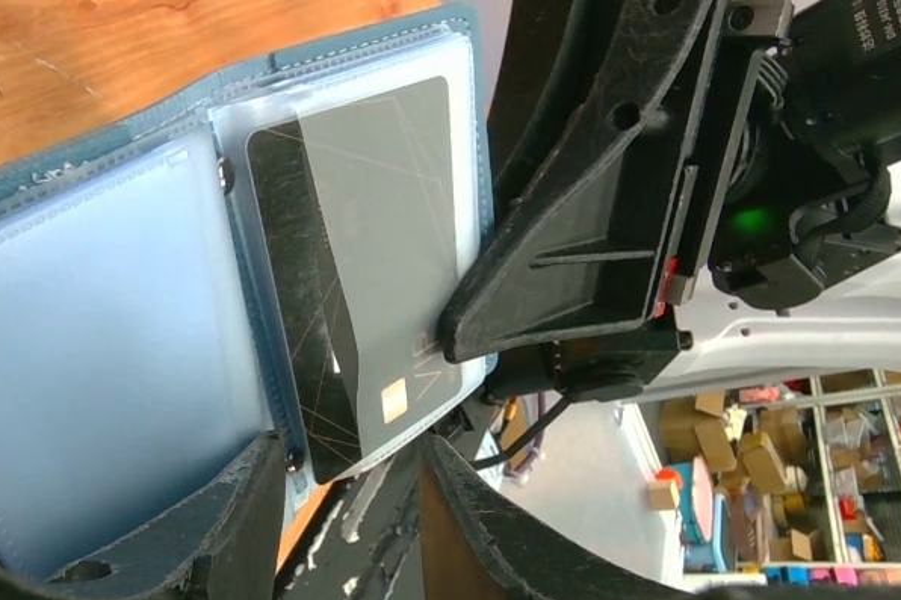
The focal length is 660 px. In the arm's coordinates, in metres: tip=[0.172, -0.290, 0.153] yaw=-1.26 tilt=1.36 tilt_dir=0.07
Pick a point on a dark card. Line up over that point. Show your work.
Dark card: at (351, 165)
Spot straight below the gripper: (319, 451)
Gap right in the picture ~ -0.026 m (measured in the arm's xy plane; from this camera angle, the point appears right of the landing spot)
Gap up in the picture ~ 0.050 m
Picture right, in the arm's axes = (cos(yaw), sin(yaw)) = (cos(-1.26), sin(-1.26)) = (0.306, -0.952)
Picture up, in the arm's axes = (-sin(yaw), cos(yaw)) = (0.952, 0.306)
Move = gap right * picture right + gap up * picture up = -0.026 * (0.306, -0.952) + 0.050 * (0.952, 0.306) = (0.040, 0.040) m
Target = tip + move = (0.172, -0.290) + (0.040, 0.040) = (0.212, -0.250) m
Distance to move = sqrt(0.040**2 + 0.040**2) = 0.057 m
Lined up before the move (within 0.02 m)? 0.057 >= 0.02, so no
